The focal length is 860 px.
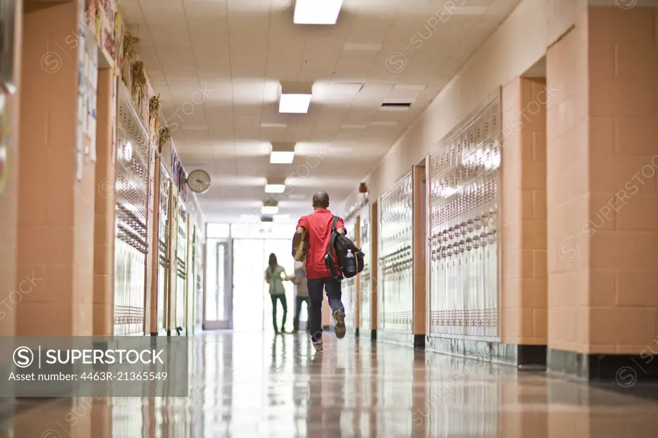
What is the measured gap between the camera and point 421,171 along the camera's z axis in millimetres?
11859

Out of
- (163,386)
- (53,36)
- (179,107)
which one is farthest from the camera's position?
(179,107)

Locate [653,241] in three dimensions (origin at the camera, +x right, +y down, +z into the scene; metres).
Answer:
(2.07, 0.15, 5.47)

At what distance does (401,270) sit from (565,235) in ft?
23.8

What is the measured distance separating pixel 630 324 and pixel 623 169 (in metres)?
0.99

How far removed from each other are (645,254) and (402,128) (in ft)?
23.7

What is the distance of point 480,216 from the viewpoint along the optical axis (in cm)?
819

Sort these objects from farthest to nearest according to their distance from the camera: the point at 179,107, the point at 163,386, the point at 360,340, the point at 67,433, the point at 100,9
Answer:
the point at 360,340
the point at 179,107
the point at 100,9
the point at 163,386
the point at 67,433

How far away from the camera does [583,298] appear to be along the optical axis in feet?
18.0

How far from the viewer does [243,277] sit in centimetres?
2730

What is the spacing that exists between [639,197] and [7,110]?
3.82 metres

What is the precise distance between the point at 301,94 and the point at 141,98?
79.7 inches

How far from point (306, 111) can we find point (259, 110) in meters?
0.69

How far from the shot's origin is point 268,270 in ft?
57.1

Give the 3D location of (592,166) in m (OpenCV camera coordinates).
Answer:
(1.70, -0.34, 5.53)

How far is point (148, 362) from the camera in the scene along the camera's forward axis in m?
6.07

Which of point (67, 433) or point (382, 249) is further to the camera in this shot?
point (382, 249)

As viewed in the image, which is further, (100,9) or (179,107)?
(179,107)

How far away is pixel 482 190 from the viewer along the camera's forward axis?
8102 mm

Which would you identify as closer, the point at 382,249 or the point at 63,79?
the point at 63,79

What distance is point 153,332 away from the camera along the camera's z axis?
1099 cm

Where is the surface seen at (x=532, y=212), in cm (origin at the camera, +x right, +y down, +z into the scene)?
(167, -6, 702)

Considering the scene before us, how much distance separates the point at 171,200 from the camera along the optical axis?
43.4ft
